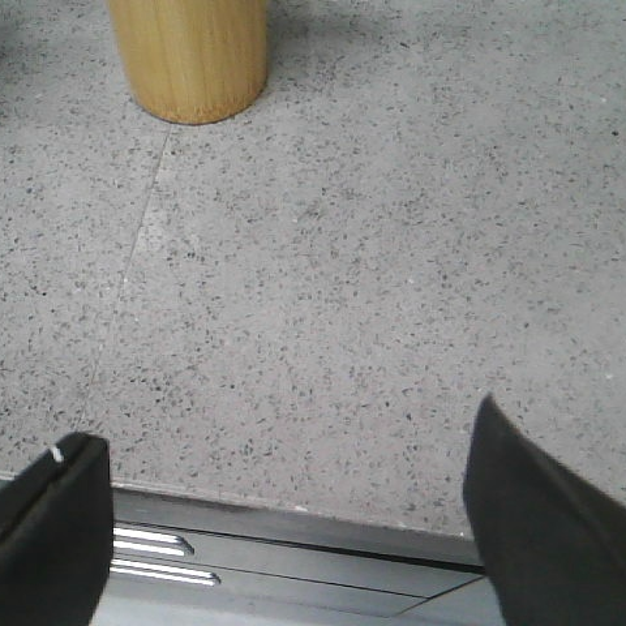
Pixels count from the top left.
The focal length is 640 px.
[INFO] approach-axis distance from the jaw tips to the bamboo cylinder at pixel (x=193, y=55): 0.24 m
[INFO] lateral move to align with the bamboo cylinder at pixel (x=193, y=55): left: 0.04 m
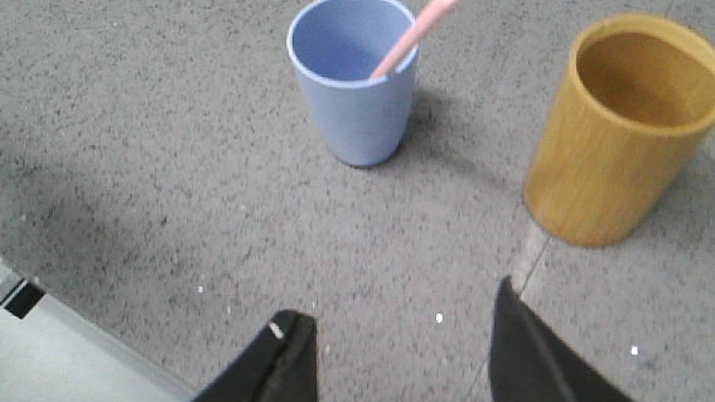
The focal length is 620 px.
[INFO] approach-axis distance from the jaw tips to the blue cup at pixel (x=343, y=34): 0.32 m
[INFO] lateral move to align with the blue cup at pixel (x=343, y=34): left: 0.03 m
